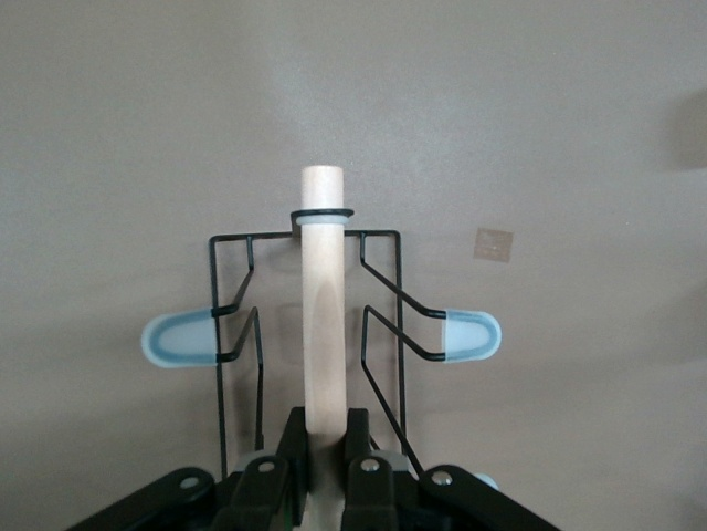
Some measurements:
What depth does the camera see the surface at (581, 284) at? The surface at (581, 284) lies at roughly 345 mm from the camera.
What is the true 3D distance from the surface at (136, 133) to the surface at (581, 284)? The segment joining the surface at (136, 133) and the surface at (581, 284) has a length of 351 mm.
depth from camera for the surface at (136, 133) Relative to the camera, the surface at (136, 133) sits at a depth of 286 mm.
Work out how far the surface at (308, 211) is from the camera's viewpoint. From the viewpoint of this photo, the surface at (308, 211) is 133 mm away.
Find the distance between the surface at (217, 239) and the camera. The estimated depth of the surface at (217, 239) from the camera is 296 mm.
